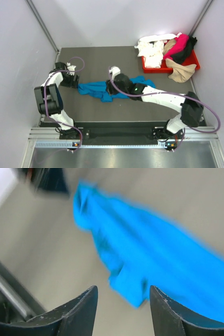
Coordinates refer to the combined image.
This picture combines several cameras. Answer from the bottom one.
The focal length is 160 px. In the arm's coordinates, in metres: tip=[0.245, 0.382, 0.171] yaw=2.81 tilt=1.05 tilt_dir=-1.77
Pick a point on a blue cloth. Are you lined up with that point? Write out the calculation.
Blue cloth: pixel (159, 261)
Going straight down, the gripper lands at: (143, 290)
Error right in the picture ≈ 0.033 m
Error up in the picture ≈ 0.056 m
Picture right, in the arm's axes = (cos(yaw), sin(yaw)) = (cos(2.81), sin(2.81)) = (-0.946, 0.326)
Picture up, in the arm's axes = (-sin(yaw), cos(yaw)) = (-0.326, -0.946)
Move = error right × picture right + error up × picture up = 0.033 × (-0.946, 0.326) + 0.056 × (-0.326, -0.946) = (-0.049, -0.042) m
Goal = tip + move = (0.245, 0.382) + (-0.049, -0.042) = (0.196, 0.340) m
Length of the move = √((-0.049)² + (-0.042)²) = 0.065 m
Lined up (within 0.02 m)? 0.065 ≥ 0.02, so no
